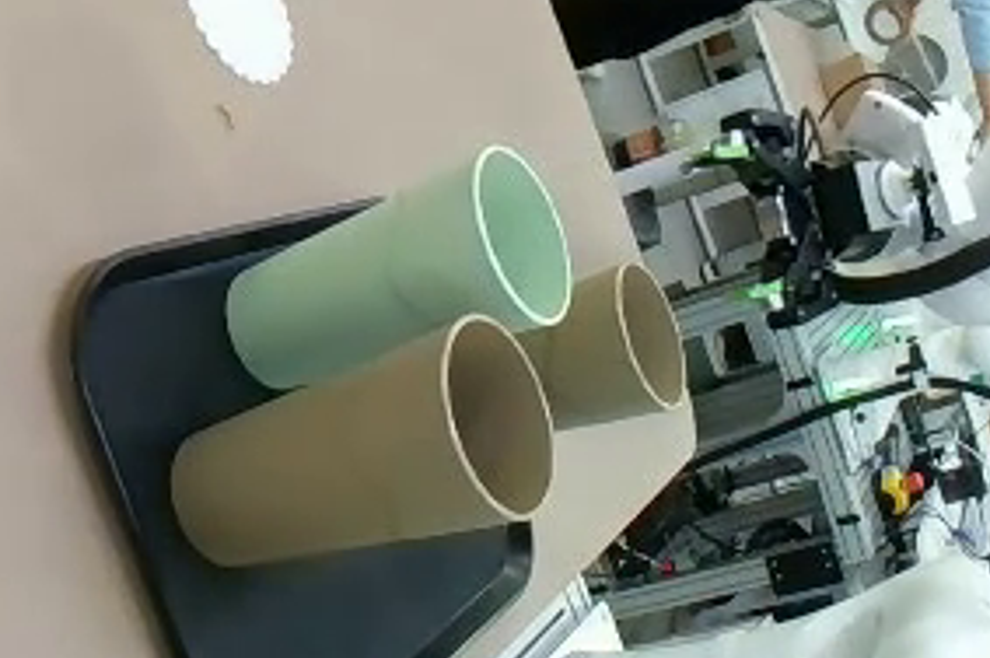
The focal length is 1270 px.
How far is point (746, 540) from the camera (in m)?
2.89
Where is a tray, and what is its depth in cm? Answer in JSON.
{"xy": [316, 649], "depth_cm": 62.0}
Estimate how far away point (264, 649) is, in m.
0.59
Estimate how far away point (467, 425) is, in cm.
56.6
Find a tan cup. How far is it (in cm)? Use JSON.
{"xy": [425, 442], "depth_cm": 48.7}
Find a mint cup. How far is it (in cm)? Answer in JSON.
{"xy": [470, 246], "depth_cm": 55.4}
